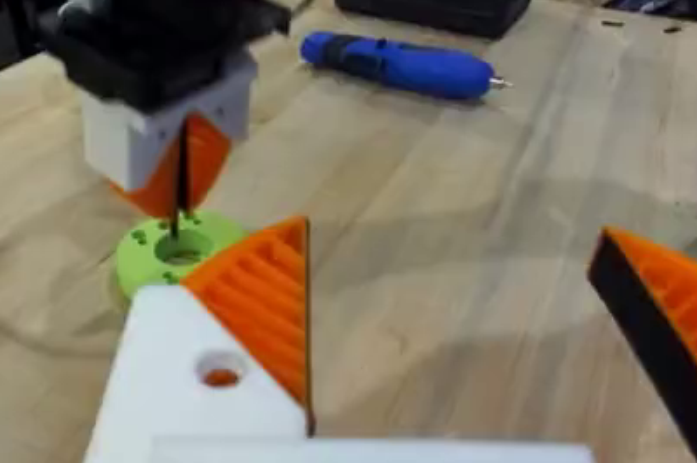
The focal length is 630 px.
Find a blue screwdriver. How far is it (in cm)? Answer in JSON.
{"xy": [441, 72], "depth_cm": 62.3}
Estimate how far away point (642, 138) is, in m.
0.585
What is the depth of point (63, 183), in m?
0.516
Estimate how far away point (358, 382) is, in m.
0.356
